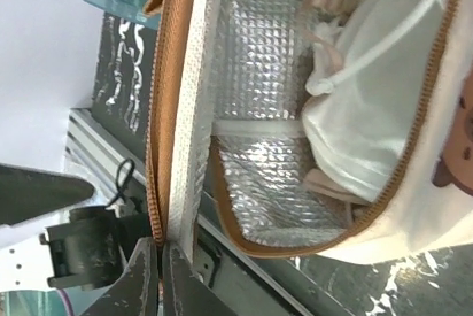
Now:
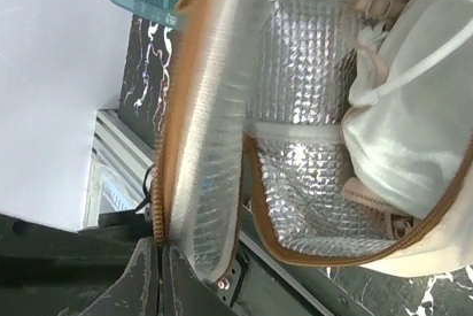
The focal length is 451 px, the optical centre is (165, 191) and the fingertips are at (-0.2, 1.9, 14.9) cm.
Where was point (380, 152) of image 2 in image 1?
[339, 141]
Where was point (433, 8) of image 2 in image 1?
[384, 1]
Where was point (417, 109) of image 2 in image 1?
[372, 98]
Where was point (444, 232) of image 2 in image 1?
[392, 219]
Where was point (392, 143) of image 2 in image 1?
[349, 131]
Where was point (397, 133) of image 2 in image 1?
[355, 122]
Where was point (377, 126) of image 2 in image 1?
[335, 116]
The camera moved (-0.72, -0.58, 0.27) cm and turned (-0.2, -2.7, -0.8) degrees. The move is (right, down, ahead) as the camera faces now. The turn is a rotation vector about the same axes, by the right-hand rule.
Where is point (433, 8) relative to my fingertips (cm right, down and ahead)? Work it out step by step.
Match in image 1: (384, 1)
Lens distortion: small
Without the rotation = (384, 1) rotated by (0.2, 2.7, 0.8) degrees = (414, -2)
Shift in x = 414 - 433 = -19 px
Pixels from centre = 414 - 165 = 249 px
Depth = (focal length * move right - pixels from centre * move ahead) / shift = (451 * (-0.72) - 249 * 0.27) / (-19) = (-324.72 - 67.23) / (-19) = -391.95 / (-19) = 20.6 cm
Right of the camera ≈ 12.4 cm
Down from the camera ≈ -8.5 cm
From the fingertips = (right, down, depth) - fingertips = (12.4, -8.5, 20.6) - (-0.2, 1.9, 14.9) = (12.6, -10.4, 5.7) cm
Between the fingers? no
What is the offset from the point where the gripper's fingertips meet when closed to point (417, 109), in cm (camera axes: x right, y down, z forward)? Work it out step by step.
Match in image 1: (372, 98)
Lens distortion: small, but there's too little parallax to triangulate reliably
Estimated depth ≈ 22.2 cm
Right of the camera = (x - centre x) * depth / focal length = (417 - 165) * 22.2 / 451 = 12.4 cm
Down from the camera = (y - centre y) * depth / focal length = (109 - 191) * 22.2 / 451 = -4.0 cm
From the fingertips = (right, down, depth) - fingertips = (12.4, -4.0, 22.2) - (-0.2, 1.9, 14.9) = (12.6, -5.9, 7.3) cm
Between the fingers? no
